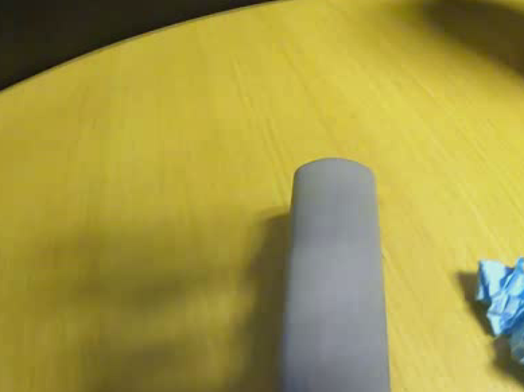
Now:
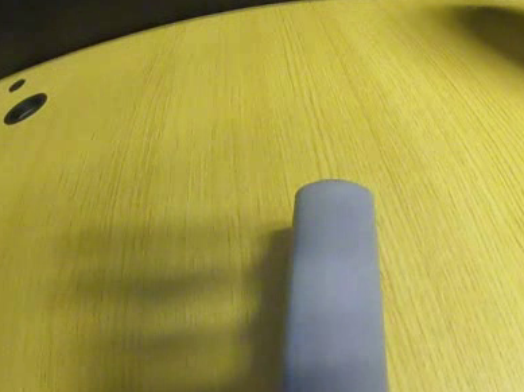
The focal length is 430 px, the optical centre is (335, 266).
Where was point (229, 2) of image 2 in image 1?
[165, 15]
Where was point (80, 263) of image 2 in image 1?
[65, 360]
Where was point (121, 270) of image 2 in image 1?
[119, 365]
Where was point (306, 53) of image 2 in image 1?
[266, 67]
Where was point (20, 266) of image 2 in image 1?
out of view
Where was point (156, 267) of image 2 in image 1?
[161, 357]
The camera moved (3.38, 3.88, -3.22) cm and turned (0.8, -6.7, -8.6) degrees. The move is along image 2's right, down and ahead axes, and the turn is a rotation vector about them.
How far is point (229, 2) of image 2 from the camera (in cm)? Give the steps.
Match in image 1: (165, 15)
Lens distortion: too large to triangulate
Depth by eye ≈ 38.4 cm
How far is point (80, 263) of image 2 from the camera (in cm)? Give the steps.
Match in image 1: (65, 360)
Lens distortion: too large to triangulate
Depth by eye ≈ 22.5 cm
